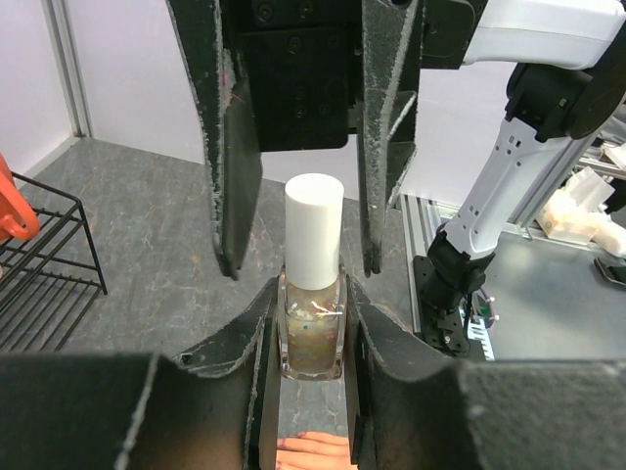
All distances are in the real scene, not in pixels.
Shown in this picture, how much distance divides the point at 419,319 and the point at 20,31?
2.682 ft

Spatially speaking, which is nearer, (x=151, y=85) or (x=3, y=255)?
(x=3, y=255)

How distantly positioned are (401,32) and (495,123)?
2.459ft

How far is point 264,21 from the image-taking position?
13.6cm

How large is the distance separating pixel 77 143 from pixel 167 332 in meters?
0.51

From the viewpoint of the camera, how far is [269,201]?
0.78m

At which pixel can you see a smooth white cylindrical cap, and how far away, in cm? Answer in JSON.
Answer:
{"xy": [314, 230], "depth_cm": 9.8}

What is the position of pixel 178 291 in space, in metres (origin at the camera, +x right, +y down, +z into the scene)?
(-0.210, 0.082, 0.574)

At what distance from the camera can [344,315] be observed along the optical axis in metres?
0.11

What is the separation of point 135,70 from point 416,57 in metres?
0.79

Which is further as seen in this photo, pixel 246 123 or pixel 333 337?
pixel 246 123

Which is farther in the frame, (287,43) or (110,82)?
(110,82)

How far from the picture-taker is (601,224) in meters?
0.90

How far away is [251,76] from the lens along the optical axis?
5.85 inches

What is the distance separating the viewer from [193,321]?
21.31 inches

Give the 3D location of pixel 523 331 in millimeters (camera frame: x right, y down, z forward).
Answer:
(354, 164, 656)

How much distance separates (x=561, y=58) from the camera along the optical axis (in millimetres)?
335

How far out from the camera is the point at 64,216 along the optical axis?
433 mm
